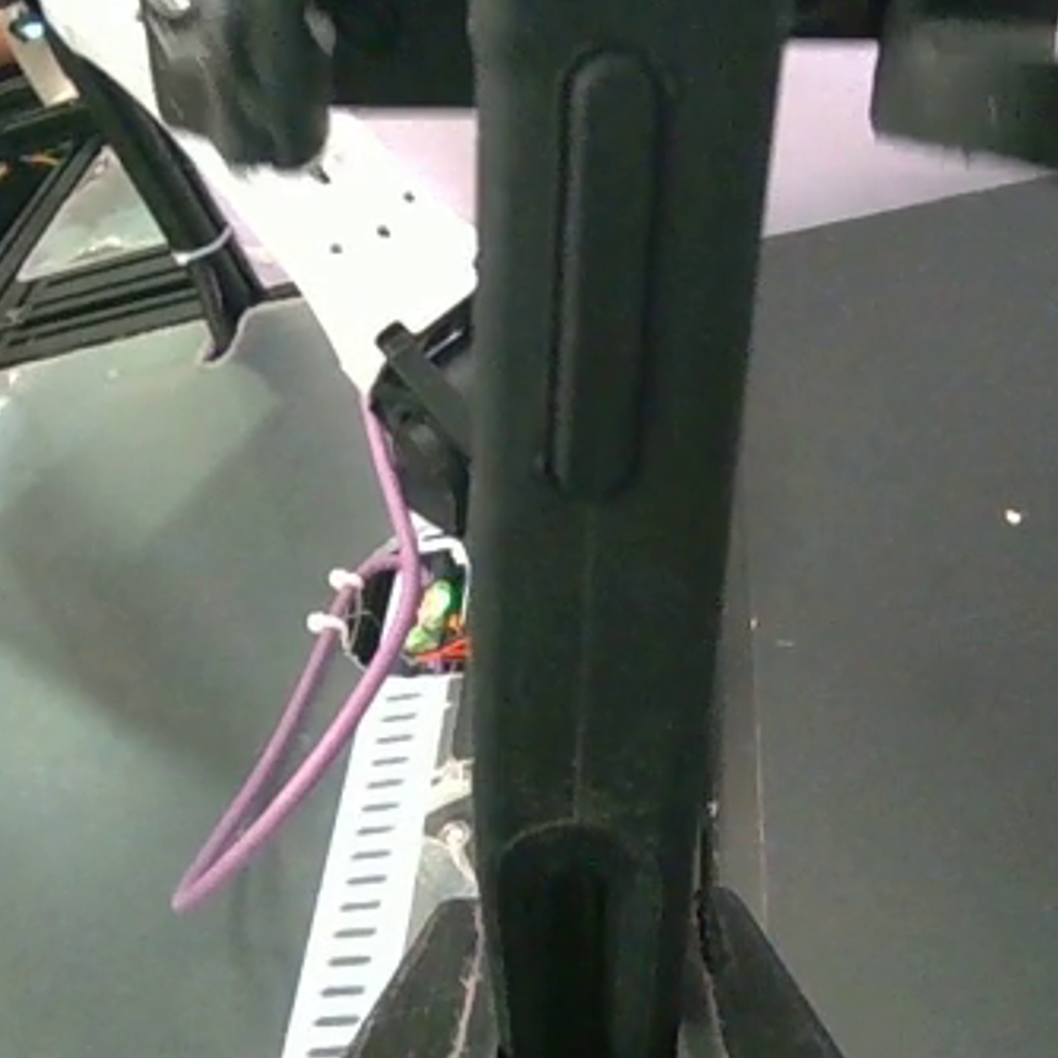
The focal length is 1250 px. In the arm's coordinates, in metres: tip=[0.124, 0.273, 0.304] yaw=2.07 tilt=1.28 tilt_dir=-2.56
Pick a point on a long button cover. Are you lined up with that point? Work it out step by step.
Long button cover: pixel (612, 400)
Where the gripper would land if it went straight down: (587, 961)
Gap right in the picture ≈ 0.015 m
Gap up in the picture ≈ 0.002 m
Picture right, in the arm's axes = (cos(yaw), sin(yaw)) = (cos(2.07), sin(2.07)) = (-0.479, 0.878)
Picture up, in the arm's axes = (-sin(yaw), cos(yaw)) = (-0.878, -0.479)
Move = gap right × picture right + gap up × picture up = 0.015 × (-0.479, 0.878) + 0.002 × (-0.878, -0.479) = (-0.009, 0.012) m
Goal = tip + move = (0.124, 0.273) + (-0.009, 0.012) = (0.115, 0.285) m
Distance to move = √((-0.009)² + 0.012²) = 0.015 m
Lined up (within 0.02 m)? 0.015 < 0.02, so yes
